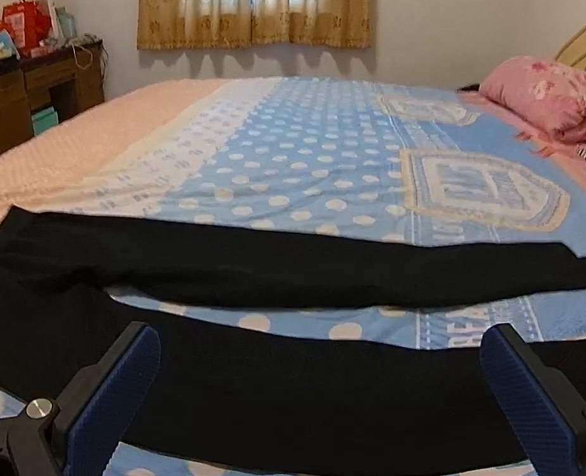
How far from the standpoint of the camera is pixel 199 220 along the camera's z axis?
545mm

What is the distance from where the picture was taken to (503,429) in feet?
0.80

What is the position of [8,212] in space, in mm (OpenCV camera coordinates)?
(-474, -33, 517)

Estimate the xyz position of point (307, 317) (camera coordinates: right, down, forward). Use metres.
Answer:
(0.014, 0.080, 0.385)

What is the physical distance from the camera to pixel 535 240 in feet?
1.60

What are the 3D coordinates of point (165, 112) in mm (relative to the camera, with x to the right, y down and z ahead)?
(-392, -373, 1091)

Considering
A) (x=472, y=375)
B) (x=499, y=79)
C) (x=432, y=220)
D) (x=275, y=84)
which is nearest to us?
(x=472, y=375)

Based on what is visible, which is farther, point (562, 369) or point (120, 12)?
point (120, 12)

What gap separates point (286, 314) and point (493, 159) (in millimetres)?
634

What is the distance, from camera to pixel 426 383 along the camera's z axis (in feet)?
0.98

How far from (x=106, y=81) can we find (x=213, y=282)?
106.95 inches

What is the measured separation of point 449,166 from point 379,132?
0.776ft

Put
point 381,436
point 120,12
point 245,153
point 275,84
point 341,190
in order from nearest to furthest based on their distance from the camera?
point 381,436 < point 341,190 < point 245,153 < point 275,84 < point 120,12

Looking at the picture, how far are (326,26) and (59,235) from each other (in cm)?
210.4

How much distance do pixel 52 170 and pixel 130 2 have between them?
2150mm

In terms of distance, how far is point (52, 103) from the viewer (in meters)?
2.21

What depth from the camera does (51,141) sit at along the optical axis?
0.85 m

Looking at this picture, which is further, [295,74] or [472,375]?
[295,74]

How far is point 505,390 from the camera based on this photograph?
0.308ft

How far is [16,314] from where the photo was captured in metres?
0.35

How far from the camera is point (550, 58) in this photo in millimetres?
1529

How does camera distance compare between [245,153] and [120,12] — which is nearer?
[245,153]

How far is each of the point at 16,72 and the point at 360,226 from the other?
2.11m
